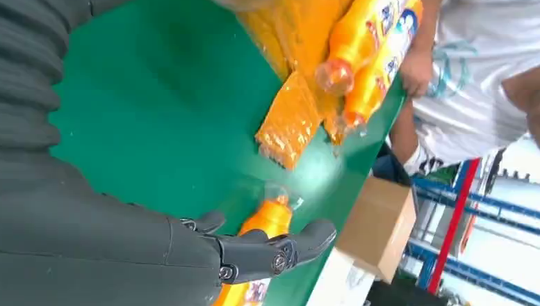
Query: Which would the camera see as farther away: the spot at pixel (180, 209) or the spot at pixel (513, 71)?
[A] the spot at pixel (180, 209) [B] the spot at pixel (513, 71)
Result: B
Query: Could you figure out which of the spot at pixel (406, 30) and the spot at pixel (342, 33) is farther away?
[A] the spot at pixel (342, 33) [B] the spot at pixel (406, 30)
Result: B
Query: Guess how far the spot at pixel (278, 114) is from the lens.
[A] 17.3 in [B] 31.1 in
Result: A
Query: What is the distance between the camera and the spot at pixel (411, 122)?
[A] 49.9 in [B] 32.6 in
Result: B
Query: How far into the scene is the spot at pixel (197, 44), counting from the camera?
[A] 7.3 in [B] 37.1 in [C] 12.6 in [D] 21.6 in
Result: C
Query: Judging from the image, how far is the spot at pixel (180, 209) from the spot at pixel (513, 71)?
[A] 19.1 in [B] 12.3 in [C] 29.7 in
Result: C
